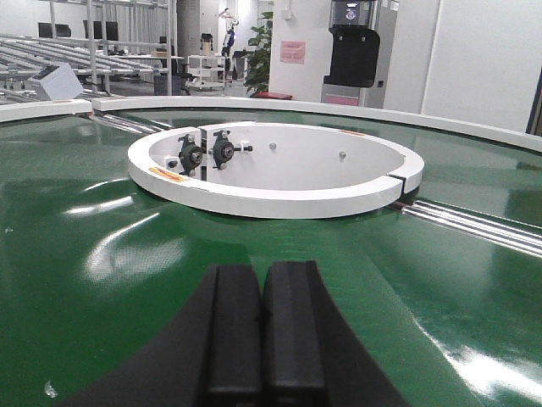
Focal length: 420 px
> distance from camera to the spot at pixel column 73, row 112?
Looks like 127.3 centimetres.
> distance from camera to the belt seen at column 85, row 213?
Looks like 59.7 centimetres.
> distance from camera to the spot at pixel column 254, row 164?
Looks like 114.4 centimetres.
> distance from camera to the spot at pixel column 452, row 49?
Looks like 319.3 centimetres.
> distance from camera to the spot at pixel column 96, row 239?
Looks like 52.1 centimetres.
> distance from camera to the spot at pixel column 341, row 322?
Looks like 9.6 centimetres.
